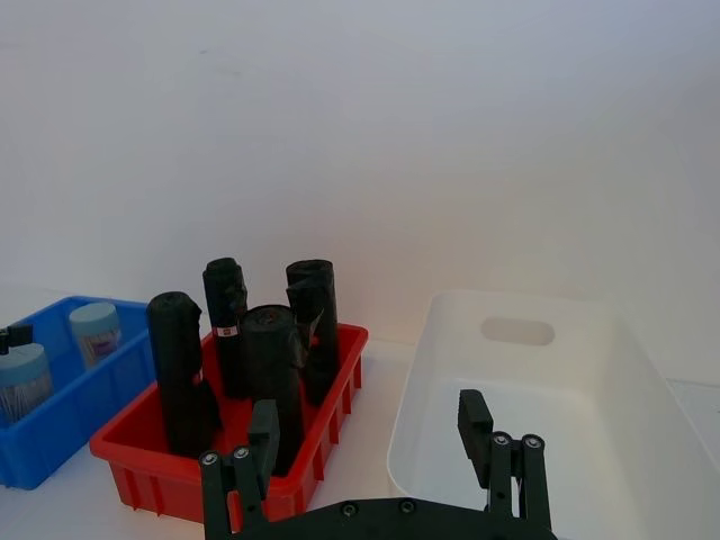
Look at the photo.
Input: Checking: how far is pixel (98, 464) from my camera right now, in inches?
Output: 16.3 in
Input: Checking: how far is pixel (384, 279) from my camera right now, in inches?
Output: 23.4 in
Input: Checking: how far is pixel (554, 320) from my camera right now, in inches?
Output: 19.0 in
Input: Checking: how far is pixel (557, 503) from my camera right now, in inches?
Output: 14.7 in
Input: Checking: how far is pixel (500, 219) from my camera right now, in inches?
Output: 20.4 in
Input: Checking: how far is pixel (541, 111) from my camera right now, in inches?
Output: 17.9 in
